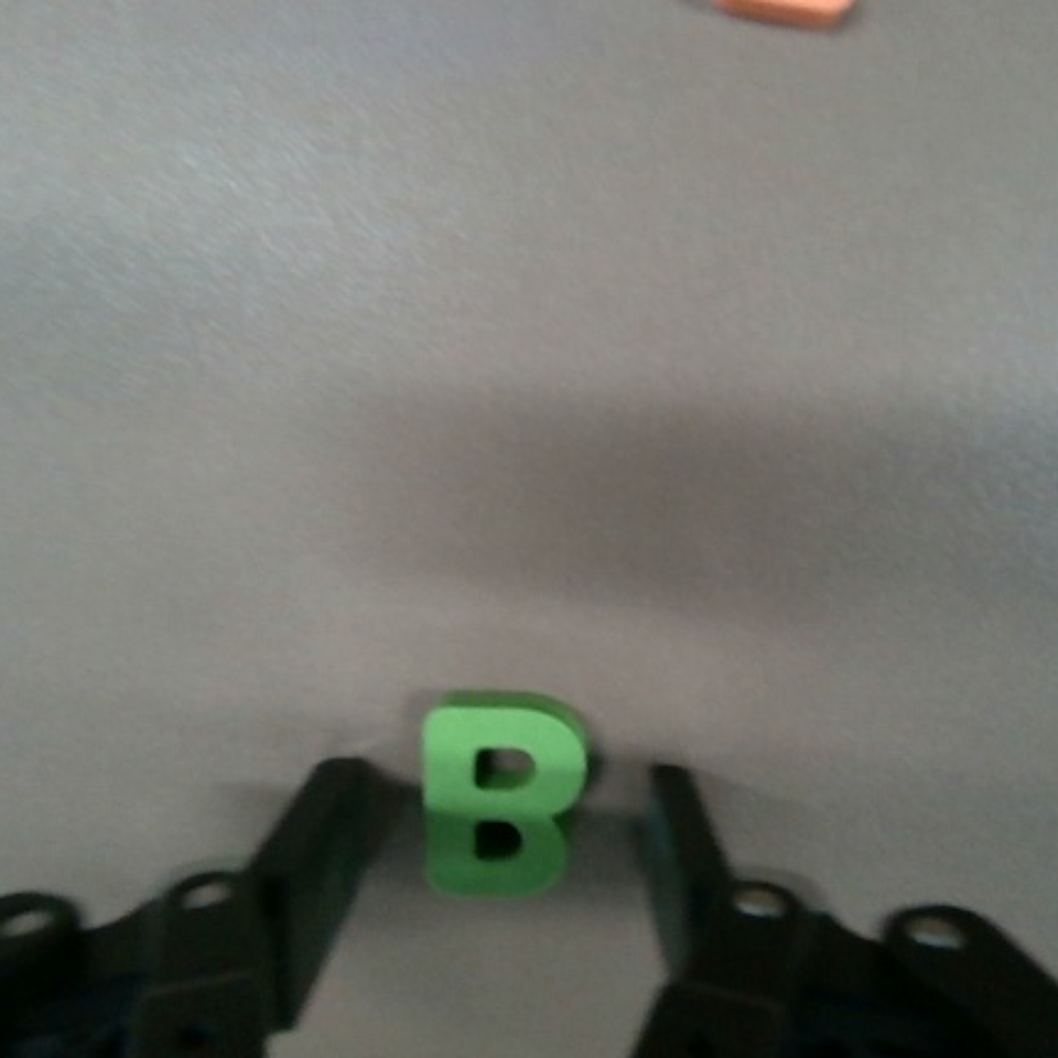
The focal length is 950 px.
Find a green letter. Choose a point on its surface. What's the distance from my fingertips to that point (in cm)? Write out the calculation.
Where the fingertips would meet: pixel (502, 839), depth ≈ 16.4 cm
Green letter: pixel (497, 838), depth ≈ 15.2 cm
Forward = object depth - fingertip depth = 15.2 - 16.4 = -1.2 cm
Right of the fingertips ≈ 0.0 cm
Down from the fingertips ≈ -0.5 cm
Straight-line distance = sqrt(forward^2 + right^2 + down^2) = sqrt((-1.2)^2 + 0.0^2 + (-0.5)^2) = 1.3 cm
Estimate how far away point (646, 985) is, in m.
0.156
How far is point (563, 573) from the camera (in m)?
0.147
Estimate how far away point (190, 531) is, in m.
0.147
